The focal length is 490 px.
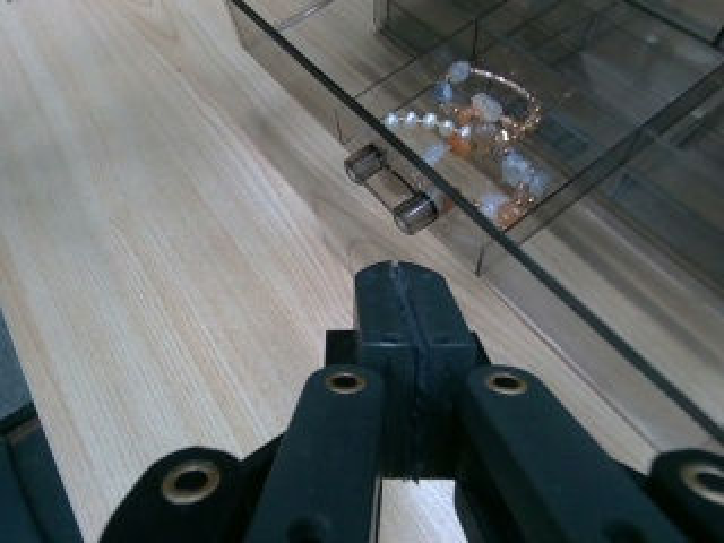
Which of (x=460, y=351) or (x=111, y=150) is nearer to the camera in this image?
(x=460, y=351)

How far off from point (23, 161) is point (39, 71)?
0.07m

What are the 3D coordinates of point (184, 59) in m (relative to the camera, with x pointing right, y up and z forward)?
(-0.095, 0.113, 0.260)

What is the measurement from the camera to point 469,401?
6.9 centimetres

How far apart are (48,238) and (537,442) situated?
0.21 meters

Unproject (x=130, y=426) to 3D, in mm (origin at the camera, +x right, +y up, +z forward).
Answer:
(-78, -52, 162)

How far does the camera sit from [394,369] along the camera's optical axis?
7.8 cm

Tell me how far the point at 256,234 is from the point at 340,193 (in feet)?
0.13

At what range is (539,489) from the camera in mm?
51

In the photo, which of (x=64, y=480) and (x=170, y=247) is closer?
(x=64, y=480)

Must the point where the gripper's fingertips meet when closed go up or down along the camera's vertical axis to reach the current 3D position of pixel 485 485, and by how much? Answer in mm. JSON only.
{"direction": "down", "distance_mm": 23}

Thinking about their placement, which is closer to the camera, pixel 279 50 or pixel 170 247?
pixel 279 50

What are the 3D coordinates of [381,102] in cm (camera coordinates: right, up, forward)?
(0.9, 8.1, 23.6)

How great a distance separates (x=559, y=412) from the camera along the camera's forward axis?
64 mm

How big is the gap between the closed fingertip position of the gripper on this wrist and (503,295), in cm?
7.1

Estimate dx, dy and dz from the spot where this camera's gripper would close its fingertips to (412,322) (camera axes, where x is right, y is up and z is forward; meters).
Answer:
(0.002, -0.002, -0.027)

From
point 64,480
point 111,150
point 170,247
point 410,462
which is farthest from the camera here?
point 111,150

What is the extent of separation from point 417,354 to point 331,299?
10.8 centimetres

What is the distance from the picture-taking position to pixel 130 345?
177 millimetres

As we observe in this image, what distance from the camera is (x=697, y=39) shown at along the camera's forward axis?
14.2 cm

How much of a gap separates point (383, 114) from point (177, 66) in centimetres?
11.6

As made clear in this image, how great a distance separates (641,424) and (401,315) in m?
0.10

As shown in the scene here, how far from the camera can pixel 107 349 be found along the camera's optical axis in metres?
0.18

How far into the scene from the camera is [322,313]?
18.1 centimetres

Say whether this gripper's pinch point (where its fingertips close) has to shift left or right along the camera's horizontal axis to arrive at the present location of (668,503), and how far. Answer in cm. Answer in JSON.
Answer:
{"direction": "right", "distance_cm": 2.7}

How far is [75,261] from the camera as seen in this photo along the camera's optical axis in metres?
0.20

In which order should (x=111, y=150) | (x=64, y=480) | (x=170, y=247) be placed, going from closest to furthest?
(x=64, y=480) → (x=170, y=247) → (x=111, y=150)
